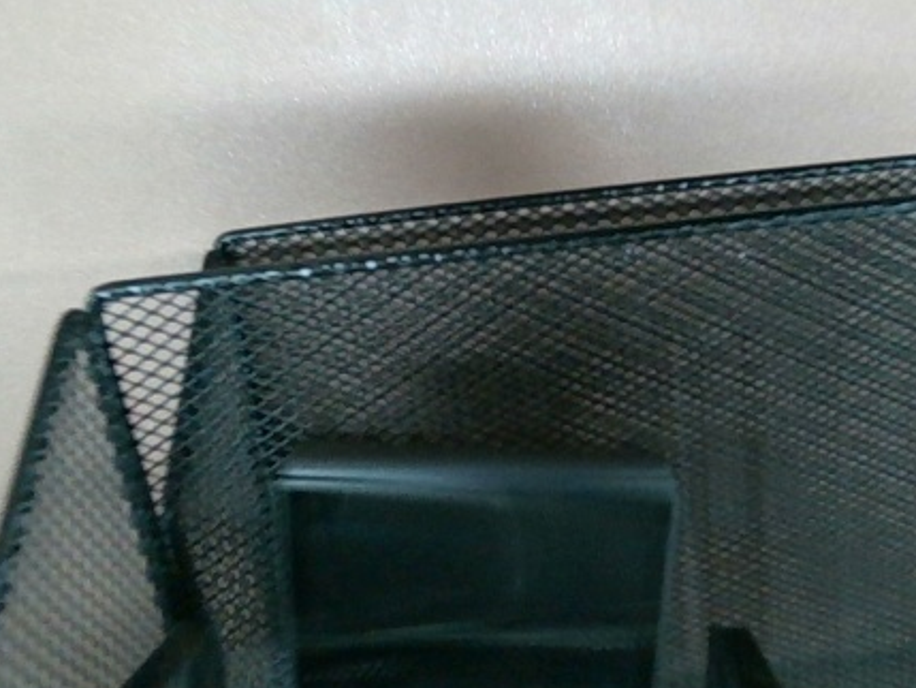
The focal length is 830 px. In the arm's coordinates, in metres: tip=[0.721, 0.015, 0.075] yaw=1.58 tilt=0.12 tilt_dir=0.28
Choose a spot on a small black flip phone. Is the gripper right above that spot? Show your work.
Small black flip phone: pixel (477, 618)
Going straight down, the gripper lands at: (472, 636)
Error right in the picture ≈ 0.001 m
Error up in the picture ≈ 0.004 m
Picture right, in the arm's axes = (cos(yaw), sin(yaw)) = (cos(1.58), sin(1.58)) = (-0.009, 1.000)
Picture up, in the arm's axes = (-sin(yaw), cos(yaw)) = (-1.000, -0.009)
Move = error right × picture right + error up × picture up = 0.001 × (-0.009, 1.000) + 0.004 × (-1.000, -0.009) = (-0.004, 0.001) m
New position = tip + move = (0.721, 0.015) + (-0.004, 0.001) = (0.717, 0.016) m
Distance to move = √((-0.004)² + 0.001²) = 0.004 m
Lined up (within 0.02 m)? 0.004 < 0.02, so yes
